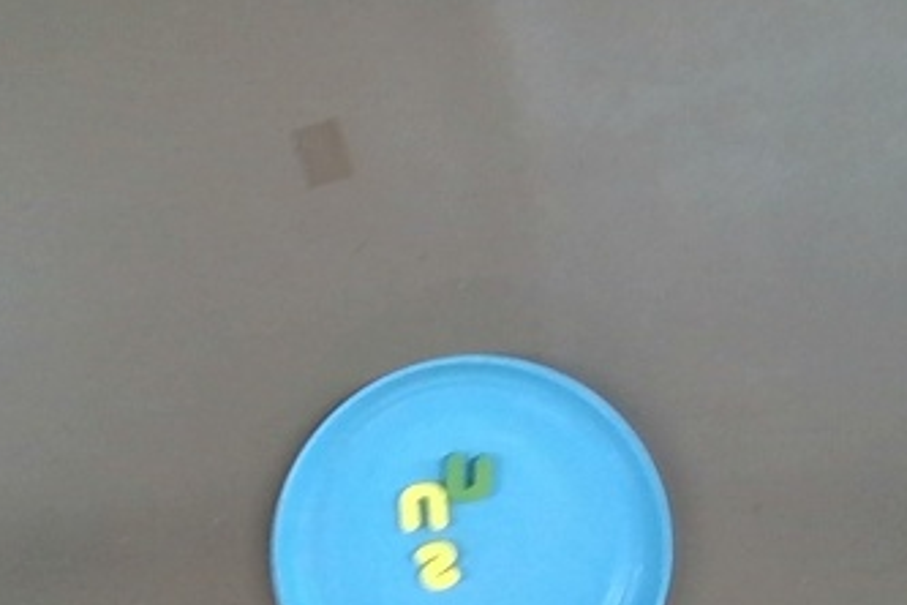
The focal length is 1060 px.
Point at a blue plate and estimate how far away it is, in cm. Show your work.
Pixel: (475, 516)
Endpoints: (273, 550), (671, 550)
Size in the image = 671 - 273 = 398 px
True size ≈ 20.0 cm
Distance from the camera = focal length × true size / size in the image = 1060 × 20.0 / 398 = 53.3 cm
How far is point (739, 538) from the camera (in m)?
0.552
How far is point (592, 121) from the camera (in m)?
0.527
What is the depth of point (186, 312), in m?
0.537
